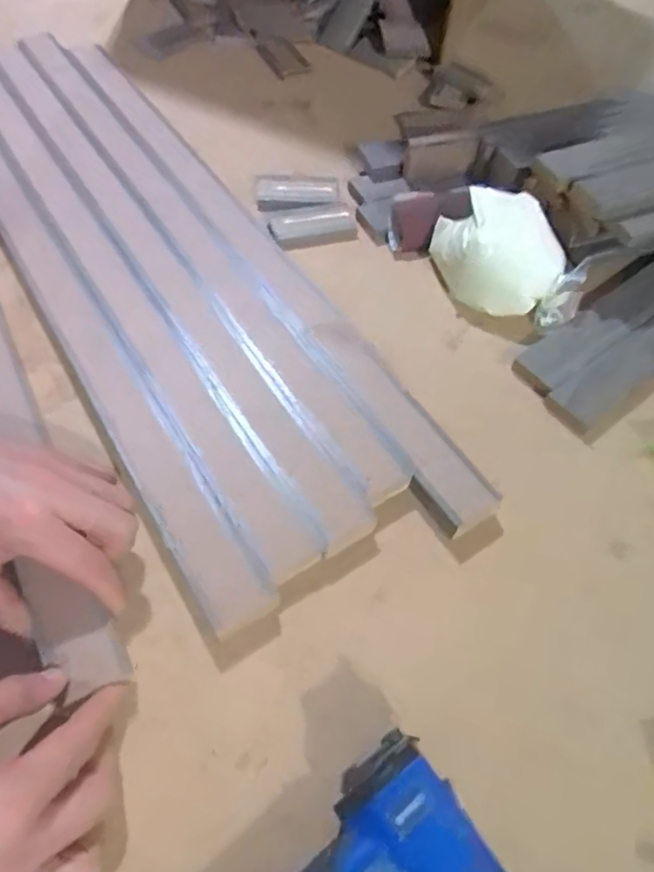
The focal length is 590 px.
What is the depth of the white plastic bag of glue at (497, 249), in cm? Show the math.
Opposite edges: (437, 271), (586, 272)
Physical span: about 13.0 cm
Span in the image = sqrt((586 - 437)^2 + (272 - 271)^2) = 149 px
Depth = focal length * physical span / span in the image = 590 * 13.0 / 149 = 51.5 cm
